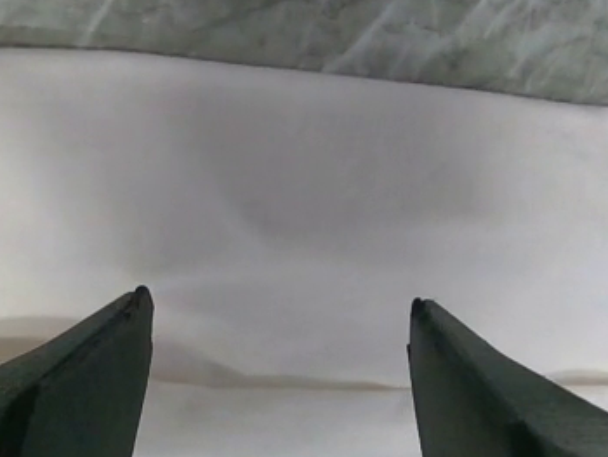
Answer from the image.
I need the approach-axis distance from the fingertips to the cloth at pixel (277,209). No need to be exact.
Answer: 0.04 meters
